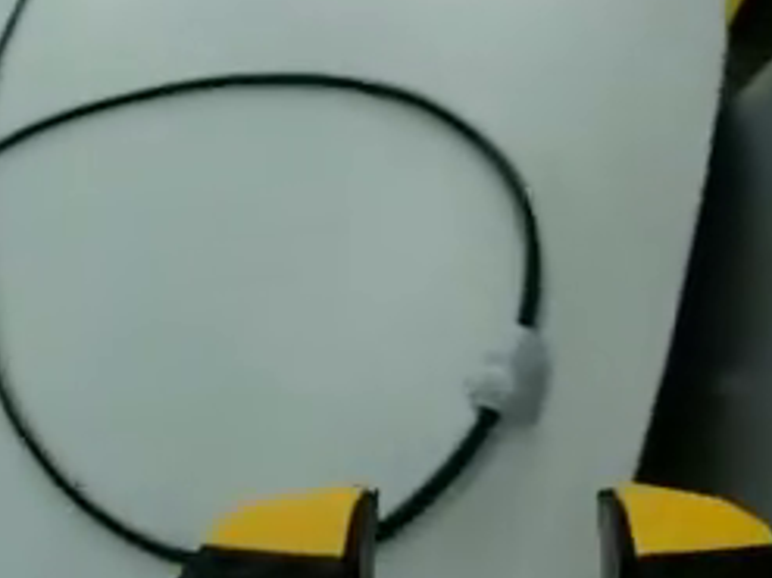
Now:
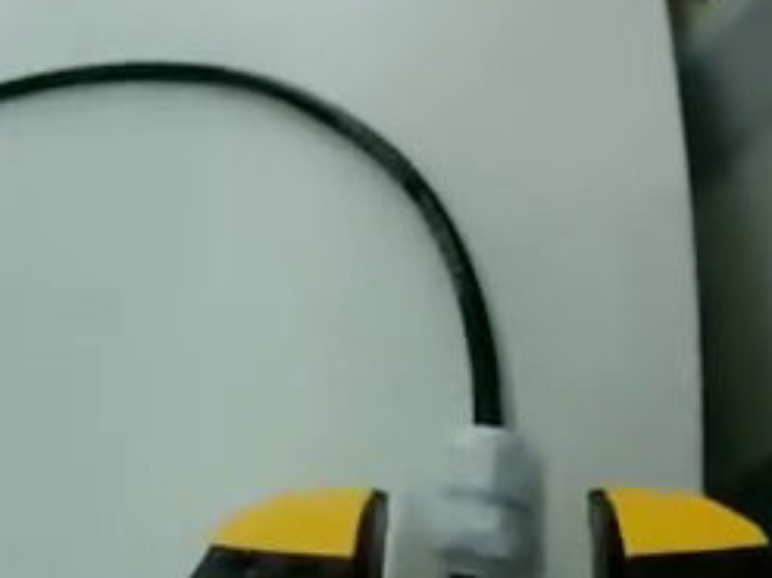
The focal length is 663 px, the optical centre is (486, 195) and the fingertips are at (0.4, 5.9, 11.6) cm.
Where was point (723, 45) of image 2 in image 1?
[761, 104]
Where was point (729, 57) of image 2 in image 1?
[756, 115]
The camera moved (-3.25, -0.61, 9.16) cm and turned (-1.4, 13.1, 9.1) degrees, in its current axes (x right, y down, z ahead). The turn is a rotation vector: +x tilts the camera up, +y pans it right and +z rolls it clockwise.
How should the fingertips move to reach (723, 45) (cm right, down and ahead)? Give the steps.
In image 1: (761, 104)
Lens distortion: noticeable, but triangulation still works here
With the camera's turn undone = (761, 104) rotated by (1.4, -13.1, -9.1) degrees = (580, 65)
Disparity in x = 580 - 723 = -143 px
Pixels from centre = 580 - 486 = 94 px
Depth = (focal length × move right - pixels from centre × move ahead) / disparity = (663 × (-3.25) - 94 × 9.16) / (-143) = (-2154.75 - 861.04) / (-143) = -3015.79 / (-143) = 21.1 cm
Right of the camera ≈ 8.0 cm
Down from the camera ≈ -5.1 cm
From the fingertips = (right, down, depth) - fingertips = (8.0, -5.1, 21.1) - (0.4, 5.9, 11.6) = (7.6, -11.0, 9.5) cm
Between the fingers? no
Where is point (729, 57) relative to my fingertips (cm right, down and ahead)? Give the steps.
In image 1: (756, 115)
Lens distortion: noticeable, but triangulation still works here
With the camera's turn undone = (756, 115) rotated by (1.4, -13.1, -9.1) degrees = (577, 76)
Disparity in x = 577 - 729 = -152 px
Pixels from centre = 577 - 486 = 91 px
Depth = (focal length × move right - pixels from centre × move ahead) / disparity = (663 × (-3.25) - 91 × 9.16) / (-152) = (-2154.75 - 833.56) / (-152) = -2988.31 / (-152) = 19.7 cm
Right of the camera ≈ 7.7 cm
Down from the camera ≈ -4.3 cm
From the fingertips = (right, down, depth) - fingertips = (7.7, -4.3, 19.7) - (0.4, 5.9, 11.6) = (7.3, -10.2, 8.1) cm
Between the fingers? no
